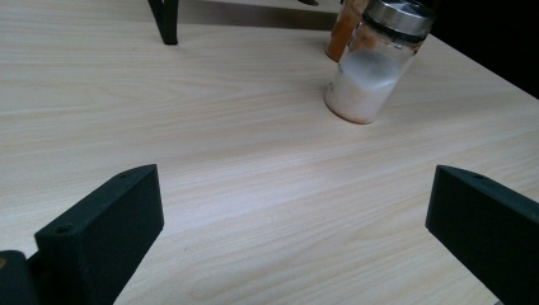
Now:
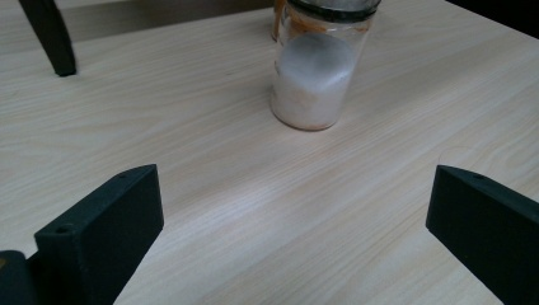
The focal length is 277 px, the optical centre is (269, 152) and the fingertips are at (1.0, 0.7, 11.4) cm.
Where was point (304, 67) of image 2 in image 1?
[361, 71]
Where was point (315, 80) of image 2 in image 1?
[368, 82]
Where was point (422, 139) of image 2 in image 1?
[439, 147]
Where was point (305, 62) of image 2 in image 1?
[362, 67]
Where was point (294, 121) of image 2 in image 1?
[343, 111]
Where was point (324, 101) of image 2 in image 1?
[371, 99]
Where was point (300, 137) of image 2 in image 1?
[346, 125]
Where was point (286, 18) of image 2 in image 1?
[355, 31]
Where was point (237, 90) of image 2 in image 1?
[298, 83]
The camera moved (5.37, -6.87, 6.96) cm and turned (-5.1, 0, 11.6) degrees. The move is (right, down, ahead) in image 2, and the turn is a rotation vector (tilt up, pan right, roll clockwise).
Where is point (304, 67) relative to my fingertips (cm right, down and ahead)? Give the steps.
Match in image 1: (361, 71)
Lens distortion: small
Corrected for the turn = (361, 71) rotated by (5.1, 0, -11.6) degrees = (343, 26)
Shift in y = 26 - 67 = -41 px
Pixels from centre = 26 - 152 = -126 px
Depth = (focal length · move down - pixels from centre · move ahead) / shift = (277 · (-6.87) - (-126) · 6.96) / (-41) = (-1902.99 - (-876.96)) / (-41) = -1026.03 / (-41) = 25.0 cm
Right of the camera = (x - centre x) · depth / focal length = (304 - 269) · 25.0 / 277 = 3.2 cm
Down from the camera = (y - centre y) · depth / focal length = (67 - 152) · 25.0 / 277 = -7.7 cm
Offset = (right, down, depth) - fingertips = (3.2, -7.7, 25.0) - (1.0, 0.7, 11.4) = (2.2, -8.4, 13.6) cm
Would the fingertips close on that exact spot? no
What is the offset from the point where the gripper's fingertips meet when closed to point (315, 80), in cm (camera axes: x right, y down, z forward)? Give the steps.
Match in image 1: (368, 82)
Lens distortion: small
Corrected for the turn = (368, 82) rotated by (5.1, 0, -11.6) degrees = (352, 36)
Shift in y = 36 - 80 = -44 px
Pixels from centre = 36 - 152 = -116 px
Depth = (focal length · move down - pixels from centre · move ahead) / shift = (277 · (-6.87) - (-116) · 6.96) / (-44) = (-1902.99 - (-807.36)) / (-44) = -1095.63 / (-44) = 24.9 cm
Right of the camera = (x - centre x) · depth / focal length = (315 - 269) · 24.9 / 277 = 4.1 cm
Down from the camera = (y - centre y) · depth / focal length = (80 - 152) · 24.9 / 277 = -6.5 cm
Offset = (right, down, depth) - fingertips = (4.1, -6.5, 24.9) - (1.0, 0.7, 11.4) = (3.1, -7.2, 13.5) cm
Would the fingertips close on that exact spot? no
